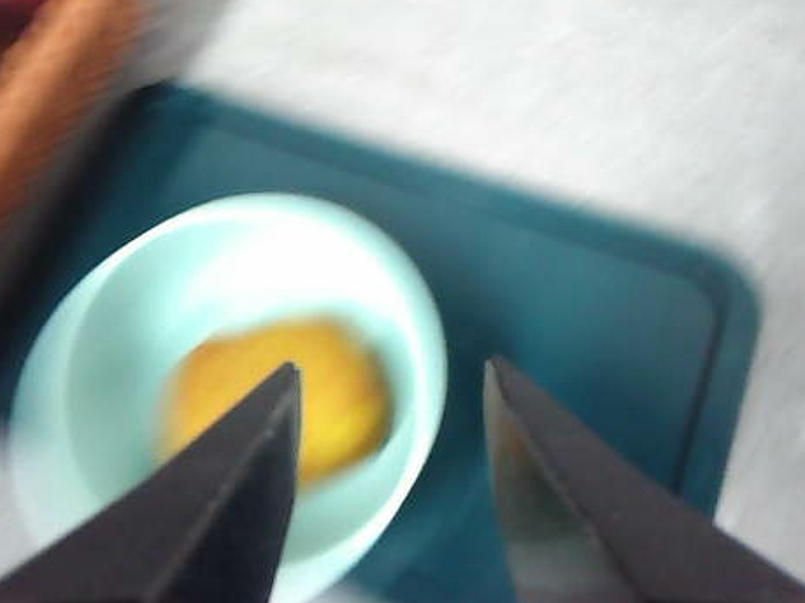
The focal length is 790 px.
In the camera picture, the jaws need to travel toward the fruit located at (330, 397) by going down.
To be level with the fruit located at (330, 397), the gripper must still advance 4.0 inches.
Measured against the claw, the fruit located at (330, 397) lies left.
